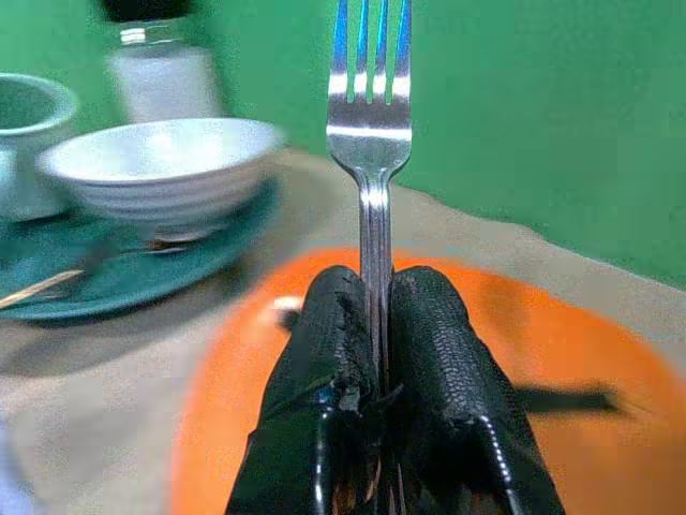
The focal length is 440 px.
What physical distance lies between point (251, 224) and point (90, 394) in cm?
12.8

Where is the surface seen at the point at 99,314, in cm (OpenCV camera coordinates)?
(-14.8, 3.7, 25.9)

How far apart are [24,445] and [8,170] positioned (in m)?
0.161

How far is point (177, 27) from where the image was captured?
0.405 m

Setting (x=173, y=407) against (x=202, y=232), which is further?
(x=202, y=232)

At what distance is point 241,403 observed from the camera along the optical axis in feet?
0.641

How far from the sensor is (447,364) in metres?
0.063

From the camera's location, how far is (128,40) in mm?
396

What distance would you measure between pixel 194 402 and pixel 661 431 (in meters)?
0.196

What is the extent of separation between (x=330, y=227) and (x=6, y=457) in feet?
0.742

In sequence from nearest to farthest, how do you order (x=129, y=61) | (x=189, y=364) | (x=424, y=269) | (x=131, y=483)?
(x=424, y=269), (x=131, y=483), (x=189, y=364), (x=129, y=61)

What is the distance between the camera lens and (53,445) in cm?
19.4

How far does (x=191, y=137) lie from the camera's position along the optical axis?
1.121ft

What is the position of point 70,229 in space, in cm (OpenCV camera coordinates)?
(-19.8, -1.8, 31.0)

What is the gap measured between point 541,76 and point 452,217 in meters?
0.117

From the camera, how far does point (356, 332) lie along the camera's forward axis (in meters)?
0.072

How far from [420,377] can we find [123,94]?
1.512 feet

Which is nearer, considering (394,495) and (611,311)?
(394,495)

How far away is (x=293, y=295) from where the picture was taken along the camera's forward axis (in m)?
0.246

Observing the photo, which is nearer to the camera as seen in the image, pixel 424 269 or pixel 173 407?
pixel 424 269

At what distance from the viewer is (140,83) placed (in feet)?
1.350

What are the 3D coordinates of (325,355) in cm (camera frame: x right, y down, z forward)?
(-0.3, 1.5, 6.6)

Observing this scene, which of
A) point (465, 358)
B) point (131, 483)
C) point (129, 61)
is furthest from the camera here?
point (129, 61)
